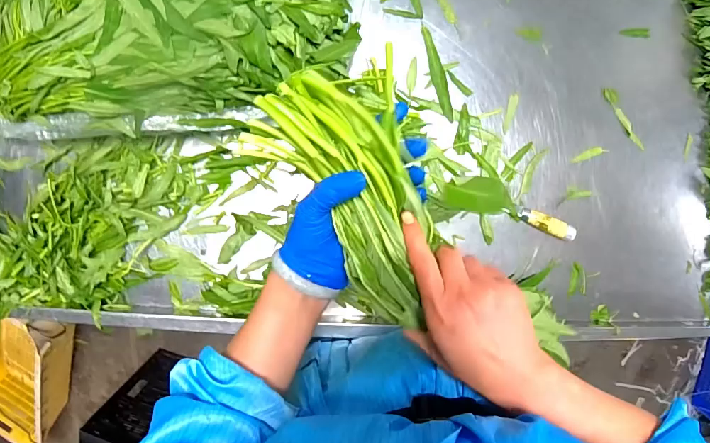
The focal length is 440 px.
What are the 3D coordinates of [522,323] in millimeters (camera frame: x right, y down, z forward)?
(129, 75, 313)

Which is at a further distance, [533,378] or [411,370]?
[411,370]

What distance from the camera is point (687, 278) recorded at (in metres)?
0.655

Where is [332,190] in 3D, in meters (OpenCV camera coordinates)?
(-0.017, -0.023, 0.330)

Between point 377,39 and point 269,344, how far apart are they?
1.461 feet

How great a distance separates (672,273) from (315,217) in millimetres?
698

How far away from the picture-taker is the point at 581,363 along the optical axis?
1.452 metres

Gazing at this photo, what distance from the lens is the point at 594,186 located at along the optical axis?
630 millimetres

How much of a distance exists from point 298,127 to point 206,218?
30.7 cm

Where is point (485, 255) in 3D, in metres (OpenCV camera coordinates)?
(0.190, 0.047, 0.618)

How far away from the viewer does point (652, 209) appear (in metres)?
0.640

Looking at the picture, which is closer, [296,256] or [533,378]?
[533,378]

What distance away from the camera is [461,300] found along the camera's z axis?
1.014 feet

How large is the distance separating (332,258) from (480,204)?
0.472ft

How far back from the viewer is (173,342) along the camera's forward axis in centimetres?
131.0

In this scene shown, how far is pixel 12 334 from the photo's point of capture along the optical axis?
1.179m

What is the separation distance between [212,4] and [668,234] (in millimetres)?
791

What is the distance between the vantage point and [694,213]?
0.644 m

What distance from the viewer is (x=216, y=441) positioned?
320mm

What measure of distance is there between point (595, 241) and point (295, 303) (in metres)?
0.520
